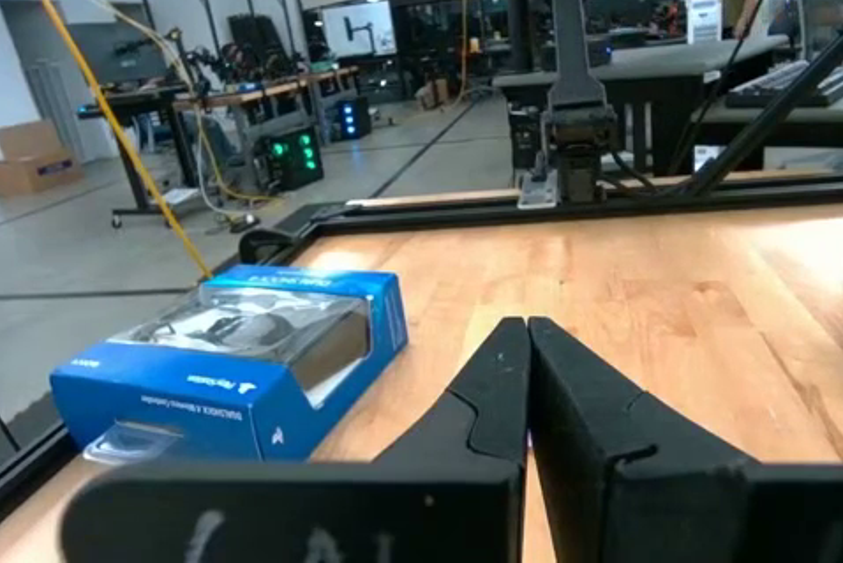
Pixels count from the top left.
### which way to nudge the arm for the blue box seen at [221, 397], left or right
left

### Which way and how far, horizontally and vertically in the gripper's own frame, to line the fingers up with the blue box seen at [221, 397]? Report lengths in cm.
left by 15.4 centimetres / down by 13.5 centimetres

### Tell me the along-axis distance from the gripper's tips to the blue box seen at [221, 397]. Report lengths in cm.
18.1 centimetres

